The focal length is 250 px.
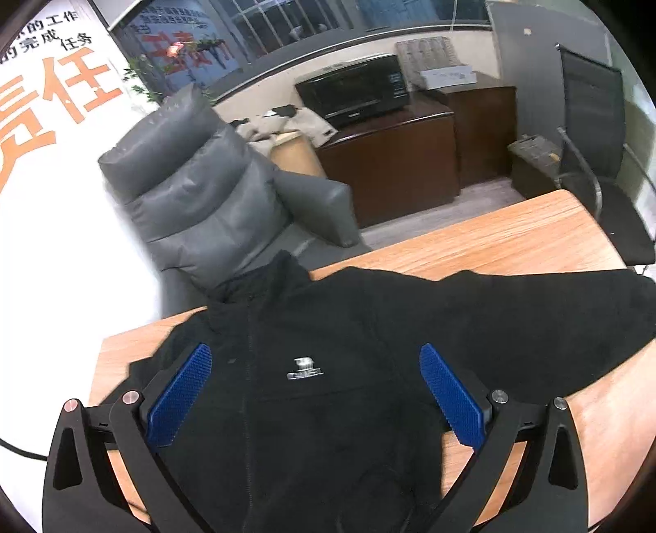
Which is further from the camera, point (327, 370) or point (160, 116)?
point (160, 116)

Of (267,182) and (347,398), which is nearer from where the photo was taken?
(347,398)

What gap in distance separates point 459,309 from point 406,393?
12.8 cm

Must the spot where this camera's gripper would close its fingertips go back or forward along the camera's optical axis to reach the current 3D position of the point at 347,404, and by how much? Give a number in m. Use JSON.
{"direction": "forward", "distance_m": 0.143}

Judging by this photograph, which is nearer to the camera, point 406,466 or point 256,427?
point 406,466

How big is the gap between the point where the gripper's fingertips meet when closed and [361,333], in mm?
212

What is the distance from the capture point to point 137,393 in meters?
0.063

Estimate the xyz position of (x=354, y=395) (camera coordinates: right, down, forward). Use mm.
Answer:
(41, 151, 278)

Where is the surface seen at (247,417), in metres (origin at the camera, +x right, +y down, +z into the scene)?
(-0.101, 0.204, 0.298)

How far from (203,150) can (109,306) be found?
2.417ft

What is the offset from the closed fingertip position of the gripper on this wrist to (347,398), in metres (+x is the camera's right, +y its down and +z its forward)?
(0.032, 0.120, 0.147)

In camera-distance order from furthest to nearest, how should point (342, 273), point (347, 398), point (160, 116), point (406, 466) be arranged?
1. point (160, 116)
2. point (342, 273)
3. point (347, 398)
4. point (406, 466)

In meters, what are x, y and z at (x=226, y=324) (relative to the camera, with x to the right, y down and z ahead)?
(-0.171, 0.098, 0.434)

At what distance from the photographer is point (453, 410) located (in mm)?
77

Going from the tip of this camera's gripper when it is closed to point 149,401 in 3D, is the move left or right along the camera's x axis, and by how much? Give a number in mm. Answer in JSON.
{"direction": "left", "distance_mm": 57}

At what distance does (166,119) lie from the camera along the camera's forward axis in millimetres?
694

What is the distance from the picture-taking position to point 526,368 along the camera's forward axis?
20.7 cm

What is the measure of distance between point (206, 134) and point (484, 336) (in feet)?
3.478

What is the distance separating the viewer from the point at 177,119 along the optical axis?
28.22 inches

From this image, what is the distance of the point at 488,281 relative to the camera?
0.950 feet

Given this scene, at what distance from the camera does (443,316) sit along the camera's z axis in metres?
0.296

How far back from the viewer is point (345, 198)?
76.1cm

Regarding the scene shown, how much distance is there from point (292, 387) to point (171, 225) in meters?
0.855

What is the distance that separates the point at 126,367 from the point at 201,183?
70.4cm

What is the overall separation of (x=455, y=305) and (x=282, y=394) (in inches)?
10.17

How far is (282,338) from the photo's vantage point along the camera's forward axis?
1.207ft

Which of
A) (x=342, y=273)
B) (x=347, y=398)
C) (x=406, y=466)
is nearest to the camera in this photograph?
(x=406, y=466)
